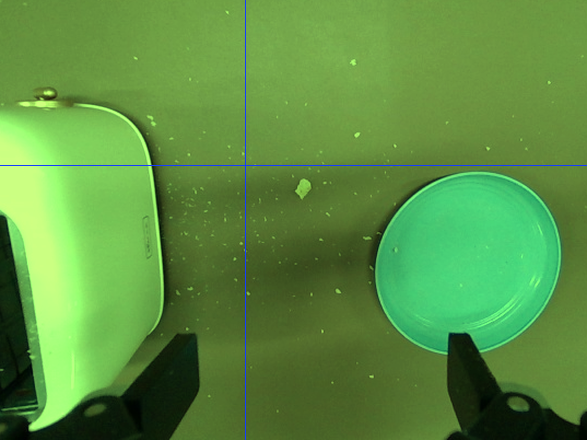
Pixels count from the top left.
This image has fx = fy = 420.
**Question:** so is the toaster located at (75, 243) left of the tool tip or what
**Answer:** Yes

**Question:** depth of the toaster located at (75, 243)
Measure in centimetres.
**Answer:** 26.3

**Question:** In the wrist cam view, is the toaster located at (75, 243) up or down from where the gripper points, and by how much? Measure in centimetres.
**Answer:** up by 1.5

